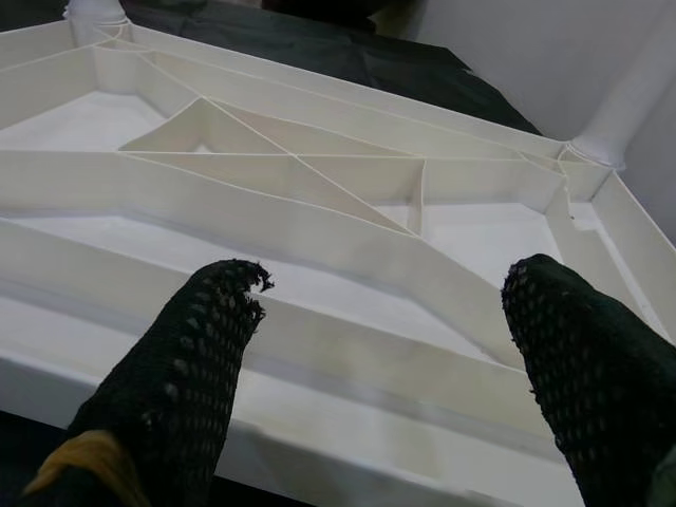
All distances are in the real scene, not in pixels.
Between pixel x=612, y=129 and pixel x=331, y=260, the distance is 26.7 cm.
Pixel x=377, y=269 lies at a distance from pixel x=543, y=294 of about 12.3 cm.
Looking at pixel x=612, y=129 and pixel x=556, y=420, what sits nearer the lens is pixel x=556, y=420.
